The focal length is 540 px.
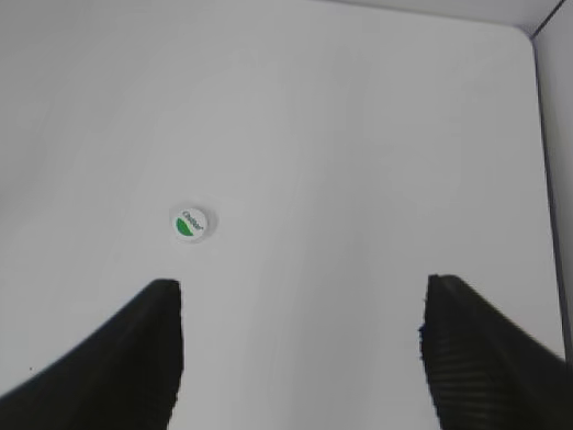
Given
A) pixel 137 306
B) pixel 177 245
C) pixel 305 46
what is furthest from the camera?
pixel 305 46

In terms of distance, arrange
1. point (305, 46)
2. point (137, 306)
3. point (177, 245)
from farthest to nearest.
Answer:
1. point (305, 46)
2. point (177, 245)
3. point (137, 306)

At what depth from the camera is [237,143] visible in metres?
0.512

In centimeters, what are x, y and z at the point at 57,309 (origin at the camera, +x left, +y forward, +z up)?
(18.8, 45.9, -7.8)

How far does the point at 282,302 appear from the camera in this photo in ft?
1.556

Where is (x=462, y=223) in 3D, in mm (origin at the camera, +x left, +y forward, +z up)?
(-168, 508, -8)

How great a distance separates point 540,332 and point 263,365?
0.251 metres

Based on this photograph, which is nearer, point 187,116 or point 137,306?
point 137,306

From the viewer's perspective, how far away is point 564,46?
553 millimetres

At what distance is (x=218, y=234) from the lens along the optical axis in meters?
0.487

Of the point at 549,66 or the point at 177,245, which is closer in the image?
the point at 177,245

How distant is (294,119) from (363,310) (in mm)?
195

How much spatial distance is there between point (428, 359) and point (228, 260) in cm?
37.2

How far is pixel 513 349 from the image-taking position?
8.6 centimetres

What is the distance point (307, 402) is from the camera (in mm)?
453

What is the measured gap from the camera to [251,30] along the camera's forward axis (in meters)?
0.547

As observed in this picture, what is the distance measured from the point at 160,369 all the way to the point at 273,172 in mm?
408

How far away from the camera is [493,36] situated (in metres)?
0.573

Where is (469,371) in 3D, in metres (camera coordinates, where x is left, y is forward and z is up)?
(-0.032, 0.094, -0.028)

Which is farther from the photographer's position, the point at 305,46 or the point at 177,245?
the point at 305,46

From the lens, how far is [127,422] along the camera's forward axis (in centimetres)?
8.9

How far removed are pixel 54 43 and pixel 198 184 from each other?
0.196 metres

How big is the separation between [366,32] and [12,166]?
363 mm
